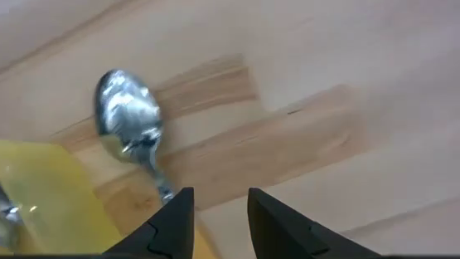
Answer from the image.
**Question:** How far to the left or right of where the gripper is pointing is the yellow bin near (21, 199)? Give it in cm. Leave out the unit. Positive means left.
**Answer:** 9.3

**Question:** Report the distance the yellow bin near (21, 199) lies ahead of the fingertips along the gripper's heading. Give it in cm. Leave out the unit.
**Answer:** 1.3

